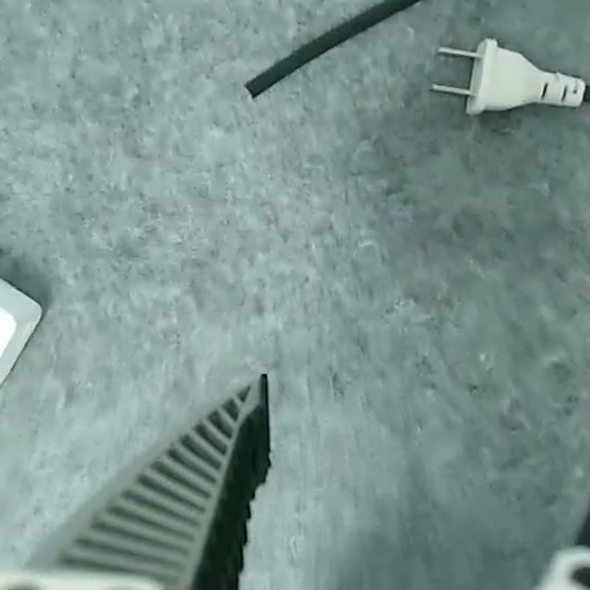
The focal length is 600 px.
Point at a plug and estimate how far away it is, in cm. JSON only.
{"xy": [507, 82], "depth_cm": 20.9}
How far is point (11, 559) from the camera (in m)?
0.239
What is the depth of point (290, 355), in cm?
23.1
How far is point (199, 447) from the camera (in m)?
0.102
